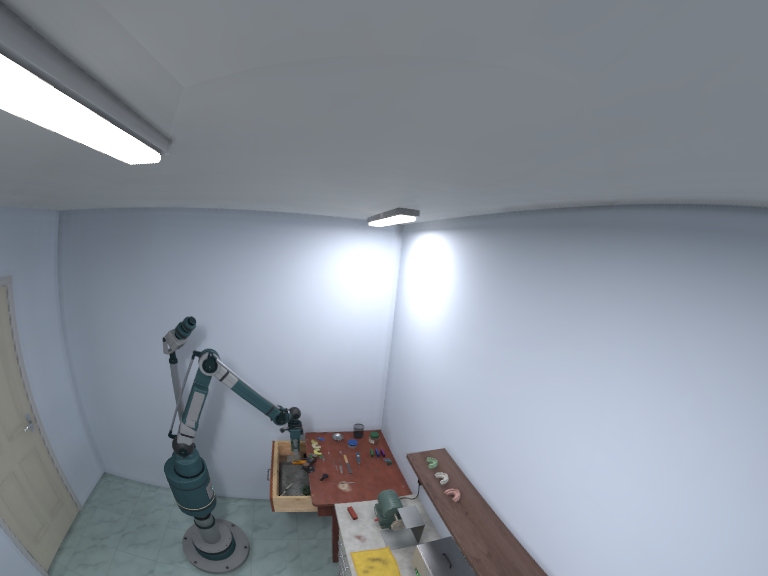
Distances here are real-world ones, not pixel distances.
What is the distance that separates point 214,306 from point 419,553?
188.0cm

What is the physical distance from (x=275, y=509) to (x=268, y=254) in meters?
1.666

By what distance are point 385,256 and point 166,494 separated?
9.708 ft

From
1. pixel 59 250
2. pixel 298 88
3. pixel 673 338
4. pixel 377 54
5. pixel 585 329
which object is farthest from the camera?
pixel 59 250

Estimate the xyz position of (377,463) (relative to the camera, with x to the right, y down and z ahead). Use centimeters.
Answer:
(-4.6, 123.5, 183.8)

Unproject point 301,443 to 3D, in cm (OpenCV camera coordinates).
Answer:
(-63.2, 119.1, 200.0)

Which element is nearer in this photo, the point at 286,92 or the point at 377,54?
the point at 377,54

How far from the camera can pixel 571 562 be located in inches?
18.19

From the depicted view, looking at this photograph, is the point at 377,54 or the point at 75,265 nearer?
the point at 377,54

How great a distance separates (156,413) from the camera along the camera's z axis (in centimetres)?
174.3

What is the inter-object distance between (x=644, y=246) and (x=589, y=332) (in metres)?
0.263

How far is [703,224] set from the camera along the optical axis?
330 mm

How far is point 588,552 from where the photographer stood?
0.430 meters

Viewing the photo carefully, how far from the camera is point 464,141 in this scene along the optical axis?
416 mm

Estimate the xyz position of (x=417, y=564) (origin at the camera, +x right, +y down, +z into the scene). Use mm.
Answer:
(151, 1243, 917)

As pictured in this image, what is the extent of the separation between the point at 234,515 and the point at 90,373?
1725mm

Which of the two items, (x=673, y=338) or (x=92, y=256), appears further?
(x=92, y=256)

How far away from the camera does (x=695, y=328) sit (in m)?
0.349

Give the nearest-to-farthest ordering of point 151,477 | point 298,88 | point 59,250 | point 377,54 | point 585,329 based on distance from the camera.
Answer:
point 377,54 → point 298,88 → point 585,329 → point 59,250 → point 151,477

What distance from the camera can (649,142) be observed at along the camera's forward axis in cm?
23.7

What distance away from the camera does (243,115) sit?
1.161ft

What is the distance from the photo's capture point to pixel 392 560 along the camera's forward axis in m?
0.996

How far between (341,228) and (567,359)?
160.4 centimetres
